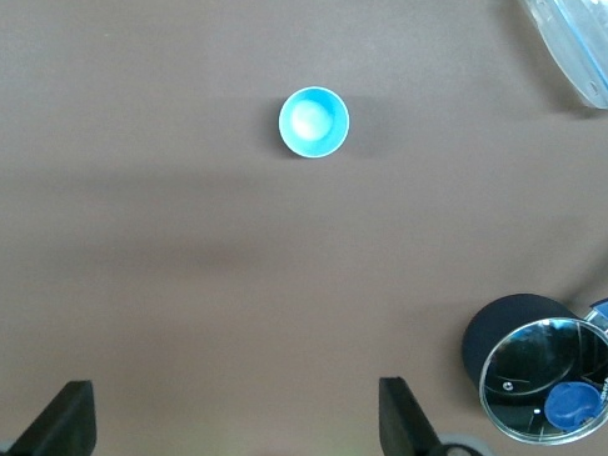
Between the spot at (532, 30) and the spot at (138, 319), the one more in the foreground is the spot at (532, 30).
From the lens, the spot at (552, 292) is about 675 millimeters away.
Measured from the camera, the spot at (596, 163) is 630 millimeters away.
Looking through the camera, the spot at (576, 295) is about 676 millimeters away.
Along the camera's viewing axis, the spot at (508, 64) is 598 millimeters out.
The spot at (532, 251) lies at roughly 660 millimeters from the camera.
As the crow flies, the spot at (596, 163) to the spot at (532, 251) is 135 millimeters.
